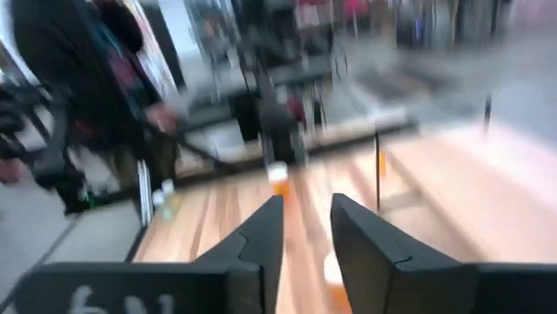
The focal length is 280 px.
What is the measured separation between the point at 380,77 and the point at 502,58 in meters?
1.292

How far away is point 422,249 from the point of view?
2.56 inches

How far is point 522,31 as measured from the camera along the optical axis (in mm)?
3651

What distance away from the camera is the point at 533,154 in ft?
1.237

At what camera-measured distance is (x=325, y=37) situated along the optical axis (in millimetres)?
555

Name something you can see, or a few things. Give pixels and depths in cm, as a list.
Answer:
- person [104, 71]: 69.3 cm

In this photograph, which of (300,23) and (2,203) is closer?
(300,23)

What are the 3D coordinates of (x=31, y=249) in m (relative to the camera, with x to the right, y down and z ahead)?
(-1.770, 0.652, 1.988)

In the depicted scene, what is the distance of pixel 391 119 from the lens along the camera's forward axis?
2.760ft

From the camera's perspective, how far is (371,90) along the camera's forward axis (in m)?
2.969

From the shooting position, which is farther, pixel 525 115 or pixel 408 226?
pixel 525 115

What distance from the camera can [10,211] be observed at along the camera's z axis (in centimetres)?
256.1

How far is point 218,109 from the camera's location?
1165mm

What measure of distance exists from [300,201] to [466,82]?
2786 millimetres

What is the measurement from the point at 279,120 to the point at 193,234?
33.6 centimetres

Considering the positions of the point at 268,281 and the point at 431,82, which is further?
the point at 431,82

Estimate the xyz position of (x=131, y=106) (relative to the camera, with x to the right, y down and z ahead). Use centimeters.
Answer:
(-38.1, -13.0, 71.8)

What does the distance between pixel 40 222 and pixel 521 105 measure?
3903 mm
